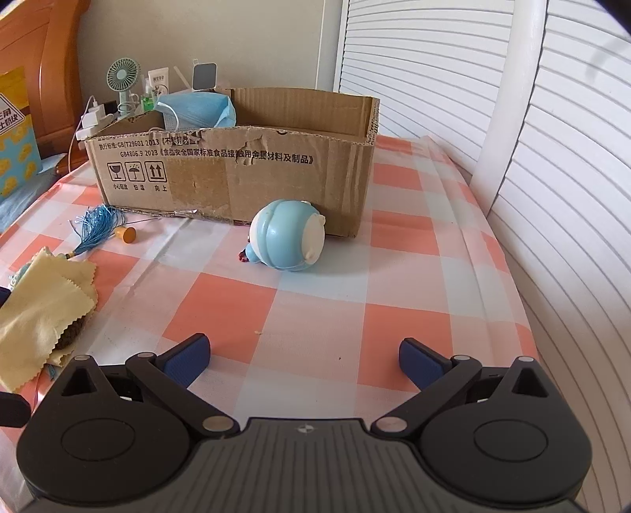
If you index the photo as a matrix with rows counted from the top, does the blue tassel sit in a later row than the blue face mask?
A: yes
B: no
A
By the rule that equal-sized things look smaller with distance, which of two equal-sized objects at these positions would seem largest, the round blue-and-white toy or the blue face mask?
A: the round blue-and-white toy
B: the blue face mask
A
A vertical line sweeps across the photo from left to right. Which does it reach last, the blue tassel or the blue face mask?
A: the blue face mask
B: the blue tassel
A
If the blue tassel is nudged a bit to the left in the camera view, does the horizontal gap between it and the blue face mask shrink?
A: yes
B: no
B
